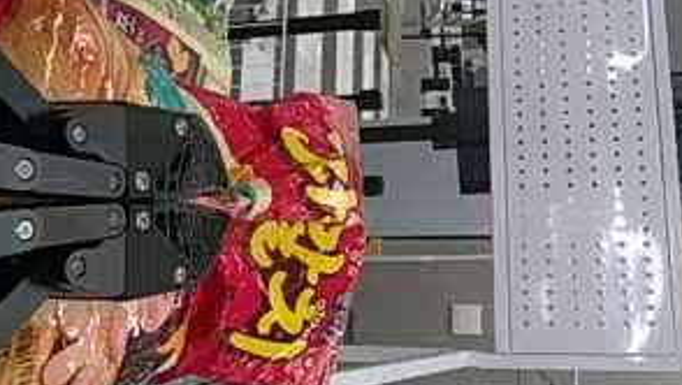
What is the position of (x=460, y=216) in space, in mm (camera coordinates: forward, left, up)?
(2142, -520, -106)

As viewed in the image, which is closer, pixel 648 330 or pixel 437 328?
pixel 648 330

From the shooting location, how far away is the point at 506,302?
51.0 centimetres

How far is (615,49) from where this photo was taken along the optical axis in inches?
20.37

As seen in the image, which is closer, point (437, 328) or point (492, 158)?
point (492, 158)

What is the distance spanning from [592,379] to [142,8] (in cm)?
207.8

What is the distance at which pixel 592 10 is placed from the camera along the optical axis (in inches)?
20.88

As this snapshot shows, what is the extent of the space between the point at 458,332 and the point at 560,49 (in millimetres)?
1740

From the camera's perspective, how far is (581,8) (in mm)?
535

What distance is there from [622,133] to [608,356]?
0.760 feet

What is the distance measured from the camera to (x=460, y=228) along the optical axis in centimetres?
213.9

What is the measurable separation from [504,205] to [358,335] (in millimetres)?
1798

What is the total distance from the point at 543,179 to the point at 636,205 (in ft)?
0.320

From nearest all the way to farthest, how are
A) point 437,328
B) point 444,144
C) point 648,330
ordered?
point 648,330 < point 444,144 < point 437,328

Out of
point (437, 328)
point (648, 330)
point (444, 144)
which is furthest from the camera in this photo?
point (437, 328)

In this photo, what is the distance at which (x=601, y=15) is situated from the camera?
527 millimetres

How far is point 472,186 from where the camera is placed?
1574 mm

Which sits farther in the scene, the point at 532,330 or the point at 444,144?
the point at 444,144

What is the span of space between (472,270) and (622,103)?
167.4cm

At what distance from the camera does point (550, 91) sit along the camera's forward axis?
53.0cm

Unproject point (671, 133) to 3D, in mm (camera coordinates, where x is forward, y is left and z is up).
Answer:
(489, -346, 62)

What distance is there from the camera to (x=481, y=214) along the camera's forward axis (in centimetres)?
211.9

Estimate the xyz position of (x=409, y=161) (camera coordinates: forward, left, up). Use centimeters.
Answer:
(221.5, -30.7, 13.8)
